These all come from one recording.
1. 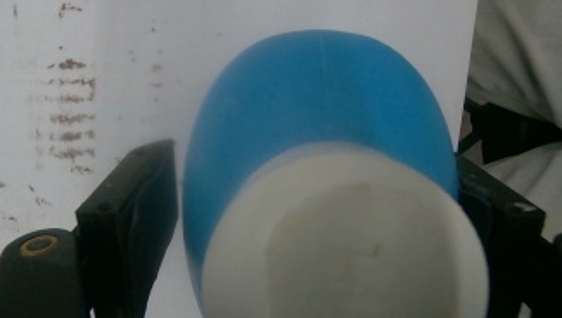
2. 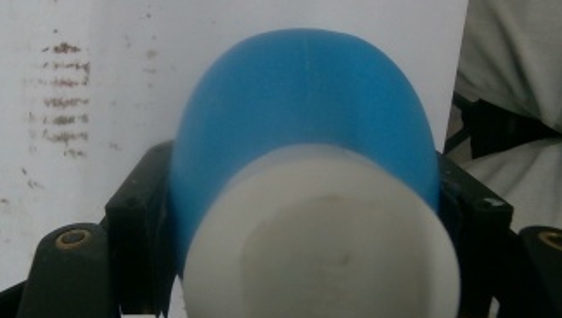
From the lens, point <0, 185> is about nine inches away.
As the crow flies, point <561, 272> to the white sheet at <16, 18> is eleven inches.
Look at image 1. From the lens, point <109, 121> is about nine inches away.
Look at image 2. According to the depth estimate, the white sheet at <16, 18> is eight inches from the camera.
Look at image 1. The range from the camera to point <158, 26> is nine inches.
